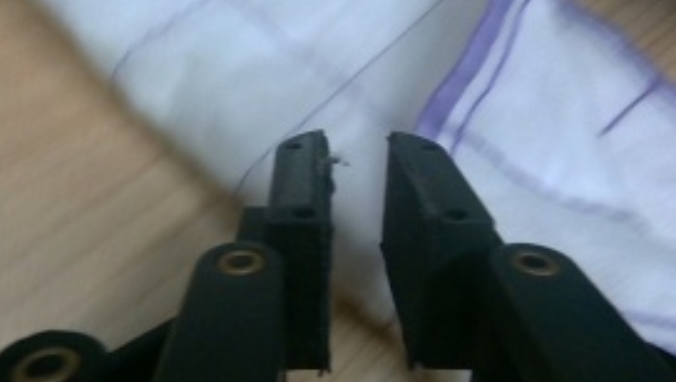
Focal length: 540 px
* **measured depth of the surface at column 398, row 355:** 5 inches.
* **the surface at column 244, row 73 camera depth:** 5 inches.
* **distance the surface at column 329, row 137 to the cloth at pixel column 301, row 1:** 2 inches.
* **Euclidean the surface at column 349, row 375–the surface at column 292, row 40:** 3 inches.
